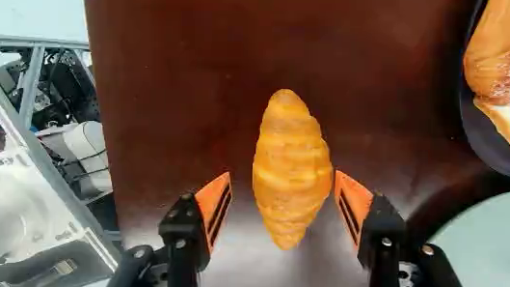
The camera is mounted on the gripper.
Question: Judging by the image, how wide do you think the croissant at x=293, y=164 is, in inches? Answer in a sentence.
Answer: The span of the croissant at x=293, y=164 from edge to edge is 2.6 inches.

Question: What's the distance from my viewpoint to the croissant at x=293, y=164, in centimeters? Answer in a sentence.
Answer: Looking through the camera, the croissant at x=293, y=164 is about 17.3 centimeters away.

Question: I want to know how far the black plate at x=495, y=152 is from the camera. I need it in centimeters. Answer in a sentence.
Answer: The black plate at x=495, y=152 appears at a camera distance of 24.2 centimeters.

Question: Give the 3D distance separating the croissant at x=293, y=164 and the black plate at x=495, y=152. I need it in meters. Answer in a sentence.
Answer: The croissant at x=293, y=164 and the black plate at x=495, y=152 are 0.229 meters apart.

